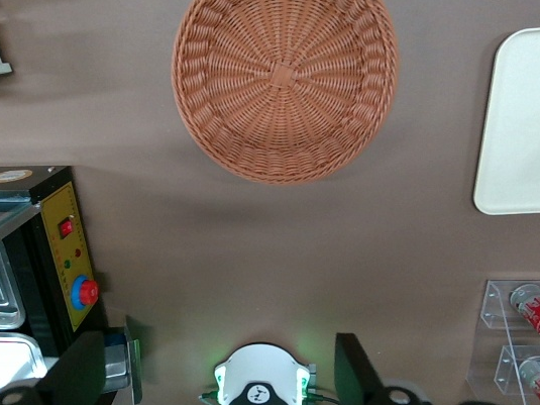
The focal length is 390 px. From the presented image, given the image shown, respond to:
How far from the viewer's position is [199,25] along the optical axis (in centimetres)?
50.7

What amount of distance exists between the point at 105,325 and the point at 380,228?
54.6cm

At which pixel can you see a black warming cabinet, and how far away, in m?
(28, 270), 0.550 m

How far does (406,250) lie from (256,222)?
25.7 centimetres

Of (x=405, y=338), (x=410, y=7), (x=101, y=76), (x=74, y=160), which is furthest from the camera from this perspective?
(x=405, y=338)

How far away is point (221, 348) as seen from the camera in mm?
765

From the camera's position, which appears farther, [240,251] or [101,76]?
[240,251]

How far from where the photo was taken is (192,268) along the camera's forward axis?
695 mm

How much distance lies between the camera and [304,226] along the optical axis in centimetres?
65.7

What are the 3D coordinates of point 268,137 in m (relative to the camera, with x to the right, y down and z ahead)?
(-0.002, -0.096, 0.589)

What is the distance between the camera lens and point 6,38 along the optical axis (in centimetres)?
55.8

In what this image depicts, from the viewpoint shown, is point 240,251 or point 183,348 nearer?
point 240,251

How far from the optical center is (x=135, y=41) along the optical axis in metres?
0.556

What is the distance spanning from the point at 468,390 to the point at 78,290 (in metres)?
0.765

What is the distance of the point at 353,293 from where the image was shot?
704 mm

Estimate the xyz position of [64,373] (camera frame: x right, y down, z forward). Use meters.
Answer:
(-0.062, 0.052, 0.114)

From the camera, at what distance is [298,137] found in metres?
0.588

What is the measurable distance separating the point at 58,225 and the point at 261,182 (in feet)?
1.049
